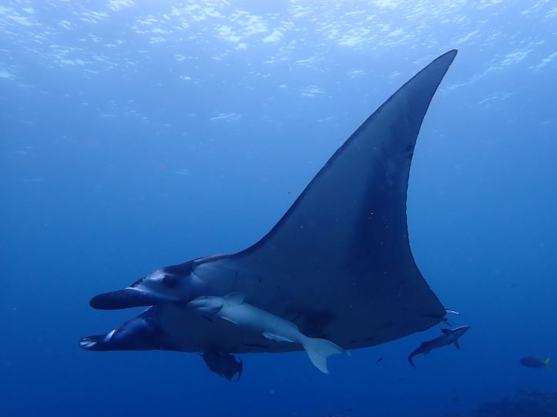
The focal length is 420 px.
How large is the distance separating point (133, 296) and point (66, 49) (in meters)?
20.4

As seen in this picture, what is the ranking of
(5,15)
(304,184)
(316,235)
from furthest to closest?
(304,184) → (5,15) → (316,235)

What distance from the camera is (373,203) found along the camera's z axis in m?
2.82

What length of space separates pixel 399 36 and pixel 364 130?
18.8 metres

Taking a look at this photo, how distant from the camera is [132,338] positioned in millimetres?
3124

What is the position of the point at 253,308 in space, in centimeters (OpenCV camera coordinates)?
(-17, 70, 295)

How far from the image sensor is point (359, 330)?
345cm

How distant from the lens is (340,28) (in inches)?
734

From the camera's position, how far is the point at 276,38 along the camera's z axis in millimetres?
19515

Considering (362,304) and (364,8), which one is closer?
(362,304)

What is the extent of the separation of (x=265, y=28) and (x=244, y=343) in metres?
17.9

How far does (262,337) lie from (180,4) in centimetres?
1709

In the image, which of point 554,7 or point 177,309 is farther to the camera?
point 554,7

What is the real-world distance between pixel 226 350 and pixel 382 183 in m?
1.76

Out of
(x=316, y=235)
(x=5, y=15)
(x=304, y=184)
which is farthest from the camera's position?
(x=304, y=184)

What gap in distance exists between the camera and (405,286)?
3.17 metres

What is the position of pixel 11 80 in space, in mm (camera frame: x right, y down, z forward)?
(-13245, -6345, 21202)

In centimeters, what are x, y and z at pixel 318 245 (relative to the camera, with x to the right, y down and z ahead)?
(28, 26, 290)

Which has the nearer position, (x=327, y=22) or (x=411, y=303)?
(x=411, y=303)

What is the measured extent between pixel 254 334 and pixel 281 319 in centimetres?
22

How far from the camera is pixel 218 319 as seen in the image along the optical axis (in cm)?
286

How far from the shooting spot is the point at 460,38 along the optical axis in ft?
63.8

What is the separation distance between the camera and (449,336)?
6818 mm
